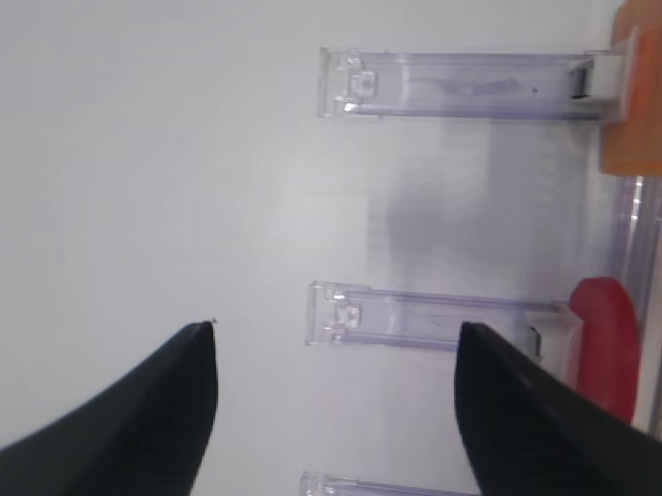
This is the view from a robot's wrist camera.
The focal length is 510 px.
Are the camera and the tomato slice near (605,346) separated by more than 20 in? no
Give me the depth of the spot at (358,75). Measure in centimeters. It's roughly 29.3 cm from the lens.
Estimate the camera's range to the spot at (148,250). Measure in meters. 0.326 m or so.
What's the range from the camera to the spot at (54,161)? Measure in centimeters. Close to 33.0 cm.
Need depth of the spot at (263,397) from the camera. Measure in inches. It's about 12.8 in away.
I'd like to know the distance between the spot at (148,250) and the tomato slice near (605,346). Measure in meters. approx 0.261 m
